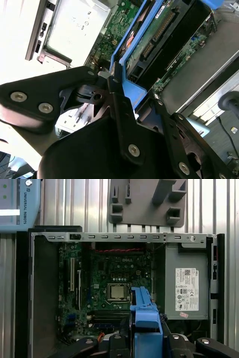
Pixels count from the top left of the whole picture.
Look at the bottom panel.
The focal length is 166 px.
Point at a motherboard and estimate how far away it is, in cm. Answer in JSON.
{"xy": [112, 280], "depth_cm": 43.5}
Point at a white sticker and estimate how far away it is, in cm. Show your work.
Position in the image: (185, 288)
Edges: (186, 268), (186, 311)
Span in pixels = 311 - 268 = 43 px
Physical span ~ 7.8 cm
Distance from the camera = focal length * physical span / span in pixels = 166 * 7.8 / 43 = 30.1 cm
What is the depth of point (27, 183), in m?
0.406
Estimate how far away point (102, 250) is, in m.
0.295
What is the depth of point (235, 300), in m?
0.456
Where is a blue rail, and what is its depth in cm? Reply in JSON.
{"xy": [145, 315], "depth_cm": 13.4}
